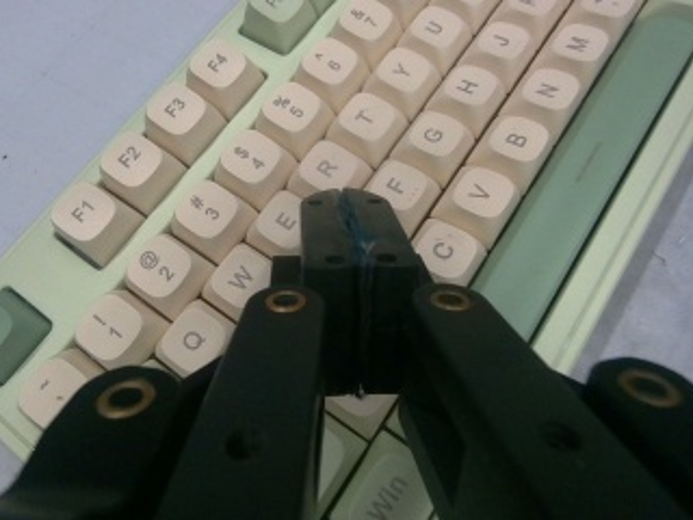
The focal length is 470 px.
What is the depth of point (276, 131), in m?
0.130
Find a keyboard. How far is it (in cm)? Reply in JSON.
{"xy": [510, 113], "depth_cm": 12.9}
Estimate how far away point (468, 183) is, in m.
0.120
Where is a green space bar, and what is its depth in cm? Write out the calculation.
Location: (538, 248)
Edge pixels: (560, 146), (617, 180)
Size in pixels = √((617 − 560)² + (180 − 146)²) = 66 px
Physical size ≈ 1.6 cm
Depth = focal length × physical size / size in pixels = 470 × 1.6 / 66 = 11.4 cm
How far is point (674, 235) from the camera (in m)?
0.137
